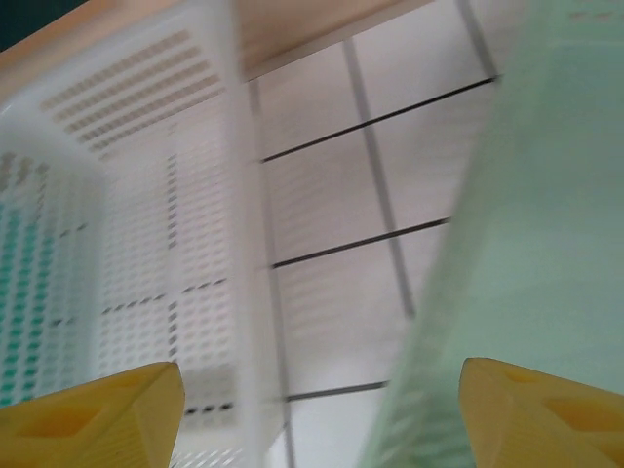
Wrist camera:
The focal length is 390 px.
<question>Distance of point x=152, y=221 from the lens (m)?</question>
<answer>I'd say 0.372 m.</answer>
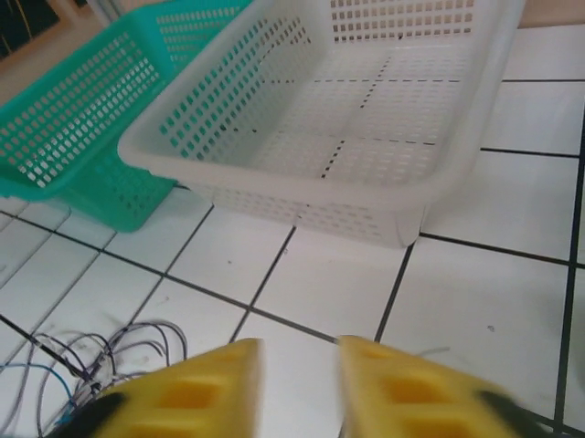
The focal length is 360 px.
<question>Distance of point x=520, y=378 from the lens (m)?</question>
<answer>I'd say 0.201 m.</answer>
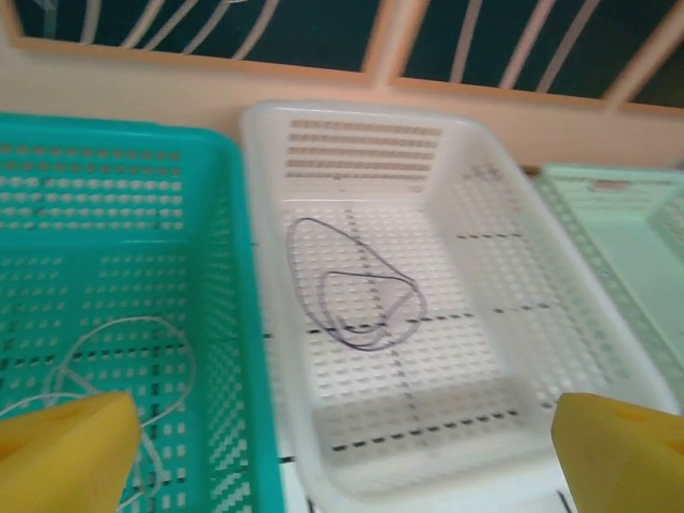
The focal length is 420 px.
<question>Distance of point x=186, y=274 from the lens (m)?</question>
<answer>I'd say 0.372 m.</answer>
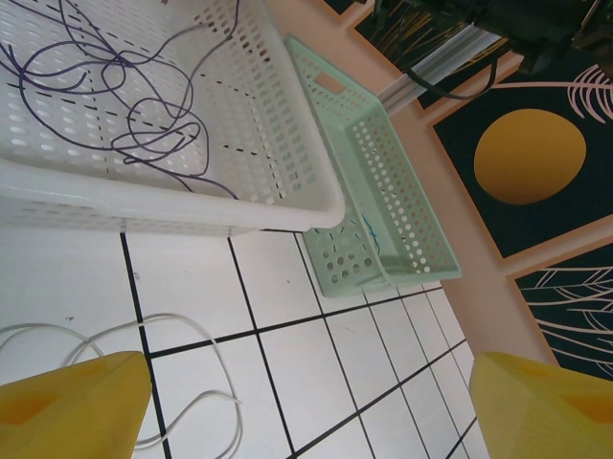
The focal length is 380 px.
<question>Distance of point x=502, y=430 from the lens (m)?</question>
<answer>I'd say 0.081 m.</answer>
